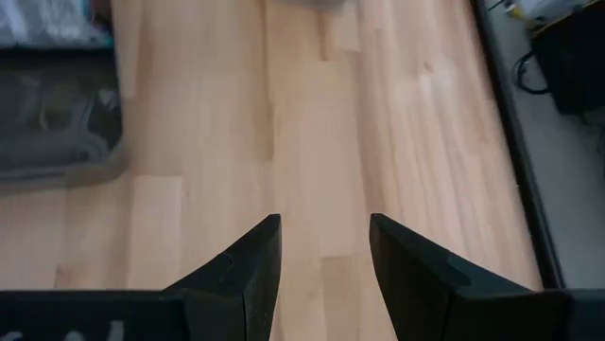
Going straight from pixel 289,21 to the tray at pixel 57,114 covers 0.276 m.
Going straight from pixel 440,62 to pixel 595,152 covers 2.434 m.
Going straight from pixel 461,280 to pixel 297,254 covers 0.272 m.
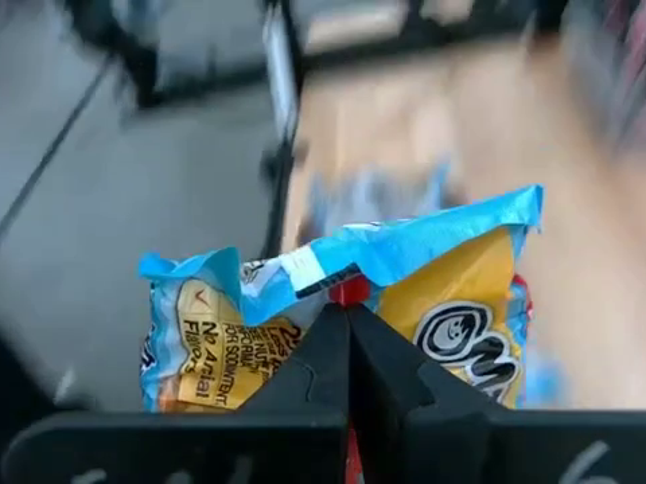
Going straight from the blue-and-yellow noodle packet at pixel 419,303 to pixel 102,160 covers 2.198 m.
Going straight from pixel 213,141 to pixel 92,31 covers 1.258 m.
Going straight from pixel 11,192 to pixel 155,235 covers 0.953 m.
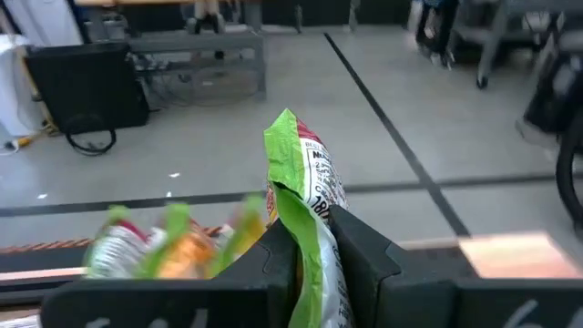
Going straight from the green Maruchan packet at pixel 305,205 to pixel 303,79 covers 3.079 m.
Going straight from pixel 250,81 to pixel 17,122 covers 1.843 m.
Going straight from pixel 504,66 to pixel 92,220 covers 4.100 m.
